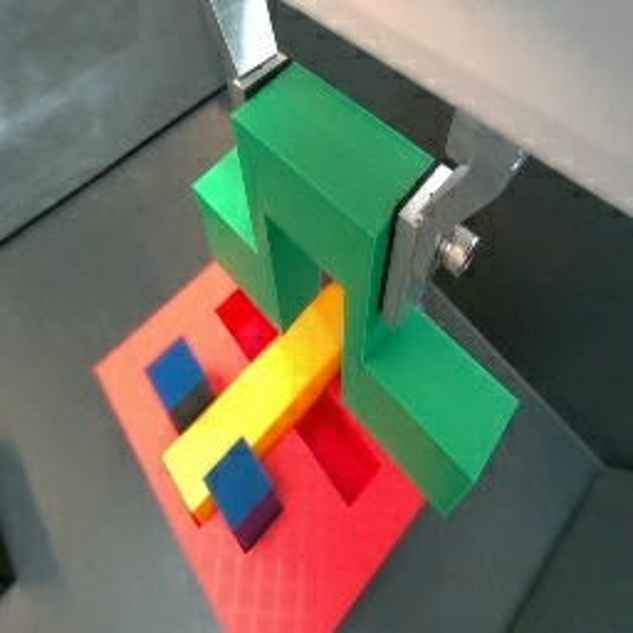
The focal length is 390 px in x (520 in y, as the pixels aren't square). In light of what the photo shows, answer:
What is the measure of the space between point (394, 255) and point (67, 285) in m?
0.41

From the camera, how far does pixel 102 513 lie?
321 mm

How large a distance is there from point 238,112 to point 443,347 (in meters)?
0.10

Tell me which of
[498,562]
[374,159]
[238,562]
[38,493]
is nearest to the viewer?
[374,159]

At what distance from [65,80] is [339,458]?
1.454ft

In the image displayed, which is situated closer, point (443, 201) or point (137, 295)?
point (443, 201)

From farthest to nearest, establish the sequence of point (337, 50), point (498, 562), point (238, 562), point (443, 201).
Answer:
point (337, 50)
point (498, 562)
point (238, 562)
point (443, 201)

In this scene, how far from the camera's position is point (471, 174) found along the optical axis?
9.0 centimetres

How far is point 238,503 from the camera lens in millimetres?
217

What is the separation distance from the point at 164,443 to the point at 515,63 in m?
0.29

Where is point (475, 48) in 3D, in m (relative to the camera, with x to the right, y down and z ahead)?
(0.028, -0.034, 0.065)

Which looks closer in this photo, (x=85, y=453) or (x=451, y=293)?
(x=85, y=453)

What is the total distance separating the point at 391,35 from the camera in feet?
0.24

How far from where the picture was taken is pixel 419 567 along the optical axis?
302mm

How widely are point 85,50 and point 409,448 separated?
502mm

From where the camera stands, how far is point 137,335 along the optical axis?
1.059 feet

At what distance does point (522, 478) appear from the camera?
325mm

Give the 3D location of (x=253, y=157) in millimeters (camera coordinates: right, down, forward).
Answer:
(-20, -42, 135)

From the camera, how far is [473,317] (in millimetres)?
376

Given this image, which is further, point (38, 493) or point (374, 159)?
point (38, 493)

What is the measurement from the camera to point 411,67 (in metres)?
0.07

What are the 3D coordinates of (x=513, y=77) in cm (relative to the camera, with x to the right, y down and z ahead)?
(3.3, -2.9, 6.3)

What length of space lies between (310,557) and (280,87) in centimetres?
21.7
